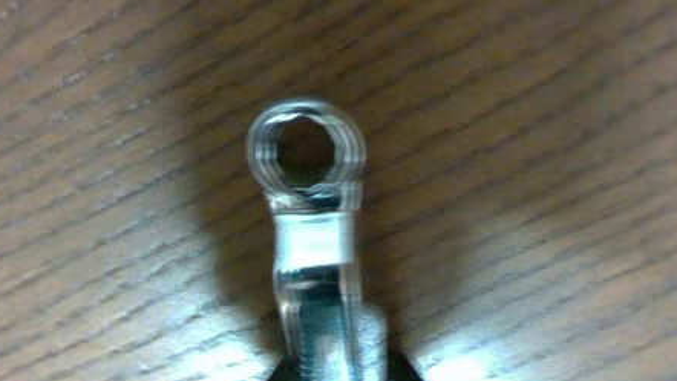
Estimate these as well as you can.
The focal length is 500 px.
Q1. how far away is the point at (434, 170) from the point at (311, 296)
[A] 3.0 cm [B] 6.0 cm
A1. [A]

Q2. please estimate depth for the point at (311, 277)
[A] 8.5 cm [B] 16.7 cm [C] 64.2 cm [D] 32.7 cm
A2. [A]

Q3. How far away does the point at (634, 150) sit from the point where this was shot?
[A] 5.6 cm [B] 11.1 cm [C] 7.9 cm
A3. [C]

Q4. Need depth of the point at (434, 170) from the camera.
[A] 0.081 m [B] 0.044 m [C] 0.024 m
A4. [A]

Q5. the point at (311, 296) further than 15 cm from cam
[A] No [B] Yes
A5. [A]

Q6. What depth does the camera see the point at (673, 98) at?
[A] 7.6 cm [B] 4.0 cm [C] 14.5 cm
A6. [A]

